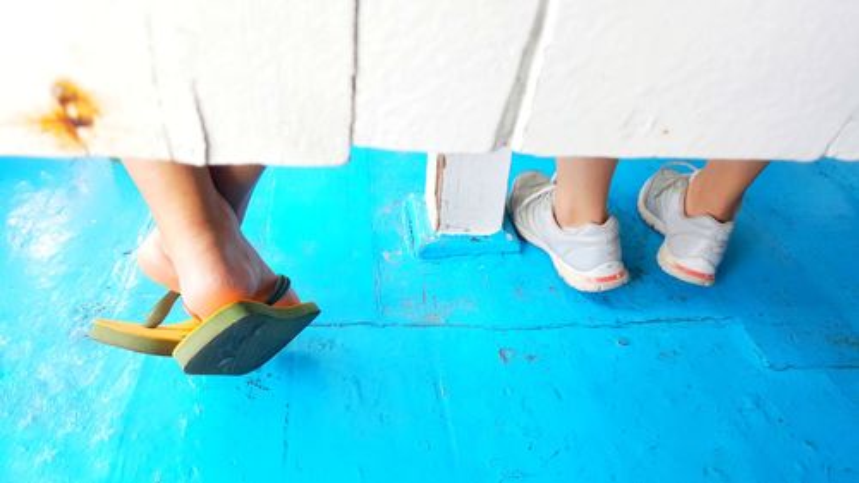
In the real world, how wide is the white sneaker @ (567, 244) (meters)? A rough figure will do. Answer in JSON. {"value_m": 0.09}
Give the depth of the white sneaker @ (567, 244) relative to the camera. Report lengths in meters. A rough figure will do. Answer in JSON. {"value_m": 0.99}
